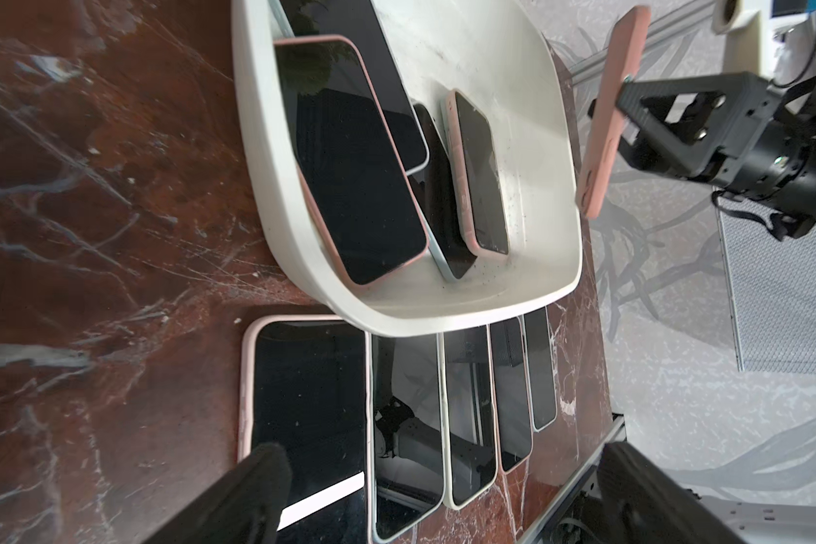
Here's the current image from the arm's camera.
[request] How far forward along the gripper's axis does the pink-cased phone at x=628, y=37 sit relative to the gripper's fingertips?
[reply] 22.5 centimeters
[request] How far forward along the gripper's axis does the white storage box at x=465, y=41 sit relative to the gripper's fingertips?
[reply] 35.8 centimeters
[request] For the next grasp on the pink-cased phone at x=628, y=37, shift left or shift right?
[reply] Right
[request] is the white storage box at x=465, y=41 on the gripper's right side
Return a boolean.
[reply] True
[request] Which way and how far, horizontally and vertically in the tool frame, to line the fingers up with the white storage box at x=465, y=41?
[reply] 2.6 centimeters right and 13.7 centimeters up
